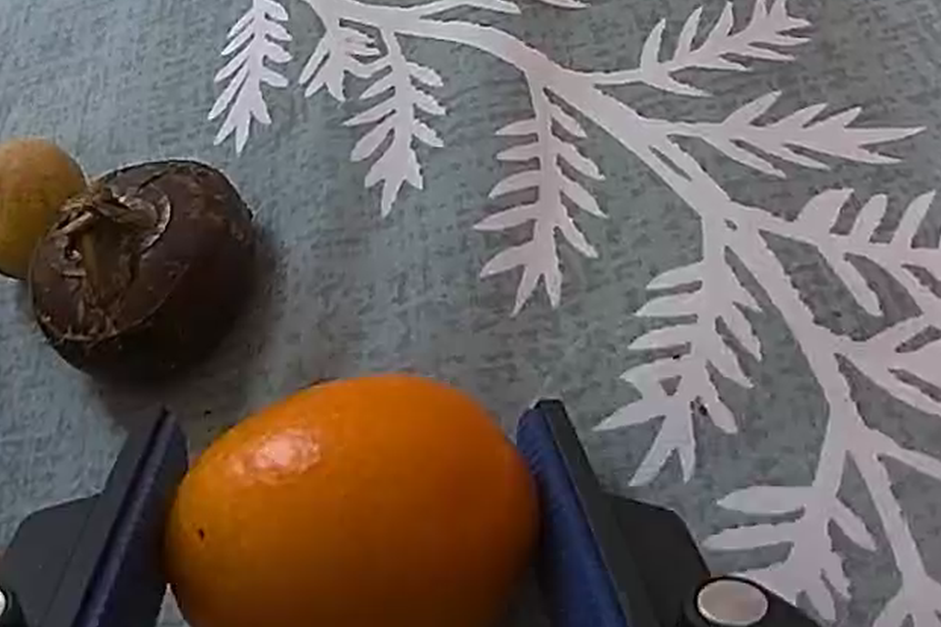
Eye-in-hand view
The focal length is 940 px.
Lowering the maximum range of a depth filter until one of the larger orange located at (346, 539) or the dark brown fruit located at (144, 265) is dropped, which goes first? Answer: the dark brown fruit
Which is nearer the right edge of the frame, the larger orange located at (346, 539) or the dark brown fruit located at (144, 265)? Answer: the larger orange
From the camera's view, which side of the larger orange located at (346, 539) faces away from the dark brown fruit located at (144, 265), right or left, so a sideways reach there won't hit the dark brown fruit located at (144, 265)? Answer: right
